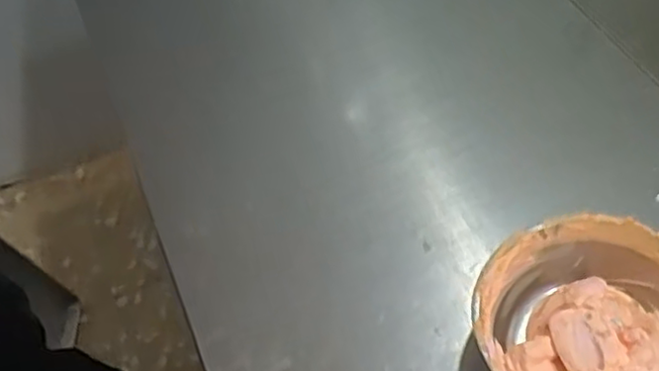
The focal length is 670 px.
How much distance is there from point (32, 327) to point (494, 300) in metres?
0.776

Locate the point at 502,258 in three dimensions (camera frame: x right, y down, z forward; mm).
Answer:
(170, 71, 639)

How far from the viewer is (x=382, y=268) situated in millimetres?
769

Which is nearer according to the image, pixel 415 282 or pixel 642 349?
pixel 642 349

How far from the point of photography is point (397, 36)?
135.7 centimetres

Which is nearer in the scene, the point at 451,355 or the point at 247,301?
the point at 451,355

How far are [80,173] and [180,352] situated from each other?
628 mm

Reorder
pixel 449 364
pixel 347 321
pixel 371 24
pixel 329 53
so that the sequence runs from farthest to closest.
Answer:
pixel 329 53 > pixel 371 24 > pixel 347 321 > pixel 449 364

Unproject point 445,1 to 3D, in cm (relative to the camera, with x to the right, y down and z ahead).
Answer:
(21.8, -33.0, 126.2)

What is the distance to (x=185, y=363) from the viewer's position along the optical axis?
152.8 cm

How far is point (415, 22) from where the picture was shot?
4.353 ft

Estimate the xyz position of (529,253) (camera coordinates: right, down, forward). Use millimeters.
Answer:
(205, 68, 659)

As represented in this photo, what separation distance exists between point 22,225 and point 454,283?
56.85 inches

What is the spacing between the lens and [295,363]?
69.0 cm

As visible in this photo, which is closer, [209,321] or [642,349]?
[642,349]

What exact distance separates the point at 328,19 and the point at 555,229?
33.27 inches

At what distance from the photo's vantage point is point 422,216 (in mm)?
795

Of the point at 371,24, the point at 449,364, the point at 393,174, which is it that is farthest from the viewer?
the point at 371,24

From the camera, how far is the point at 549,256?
666mm

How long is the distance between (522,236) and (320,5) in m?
0.836

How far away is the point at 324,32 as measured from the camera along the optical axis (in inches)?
56.40

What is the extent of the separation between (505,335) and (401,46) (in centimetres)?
84.3

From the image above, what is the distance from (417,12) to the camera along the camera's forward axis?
4.249ft
